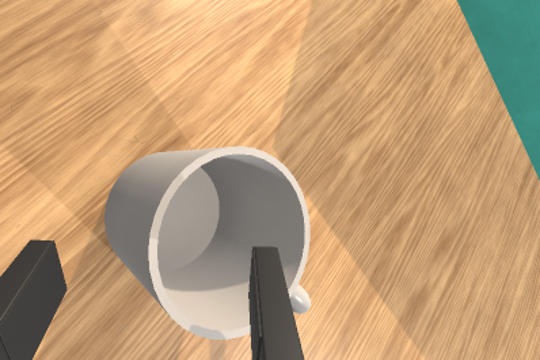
> Is the mug positioned less than 130 mm from the arm's fingertips?
[A] Yes
[B] No
A
> Looking down the gripper's axis, how far ahead of the tips is pixel (361,146)?
[A] 174 mm
[B] 380 mm
A
> If I wanted my jaws lined up with pixel (361,146), how far would I slide sideways?
[A] left by 136 mm
[B] right by 136 mm
B
> The gripper should point straight at pixel (318,353). How far must it move in each in-plane direction?
[A] left by 90 mm, then down by 165 mm
[B] right by 90 mm, then up by 165 mm
[C] right by 90 mm, then down by 165 mm
[D] left by 90 mm, then up by 165 mm
C
> how much to nudge the hand left or right for pixel (460,133)
[A] right by 274 mm
[B] left by 274 mm
A
